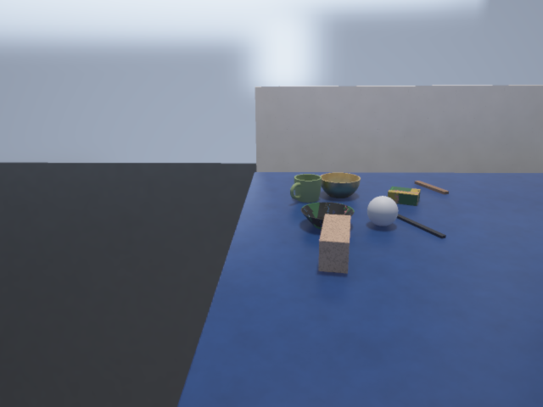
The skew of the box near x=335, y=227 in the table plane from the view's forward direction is 11 degrees.
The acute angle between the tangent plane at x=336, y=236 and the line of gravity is 90 degrees.
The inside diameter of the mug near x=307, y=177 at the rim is 64mm.
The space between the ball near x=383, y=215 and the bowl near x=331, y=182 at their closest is 146mm.
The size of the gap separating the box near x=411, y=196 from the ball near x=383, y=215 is 134mm.
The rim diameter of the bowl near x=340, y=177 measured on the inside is 103mm.
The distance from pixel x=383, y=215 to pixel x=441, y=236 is 122mm.
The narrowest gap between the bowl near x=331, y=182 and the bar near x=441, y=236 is 107mm.
